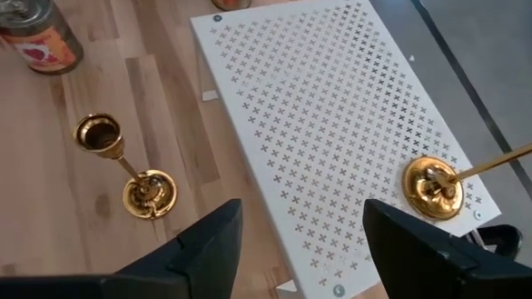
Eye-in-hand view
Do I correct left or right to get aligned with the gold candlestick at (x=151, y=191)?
Left
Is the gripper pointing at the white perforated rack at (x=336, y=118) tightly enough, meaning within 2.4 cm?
No
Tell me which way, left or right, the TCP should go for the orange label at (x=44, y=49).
Left
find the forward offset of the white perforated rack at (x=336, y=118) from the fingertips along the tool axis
0.207 m
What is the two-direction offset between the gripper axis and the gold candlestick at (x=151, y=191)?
0.177 m to the left and 0.114 m down
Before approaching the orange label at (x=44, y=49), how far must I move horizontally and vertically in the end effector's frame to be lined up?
0.321 m to the left and 0.056 m up
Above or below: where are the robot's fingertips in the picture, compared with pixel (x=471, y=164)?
Below
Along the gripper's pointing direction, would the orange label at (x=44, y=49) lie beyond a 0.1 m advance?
Yes
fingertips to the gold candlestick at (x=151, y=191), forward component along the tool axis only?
0.240 m
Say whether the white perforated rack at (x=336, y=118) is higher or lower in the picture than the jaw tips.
Higher
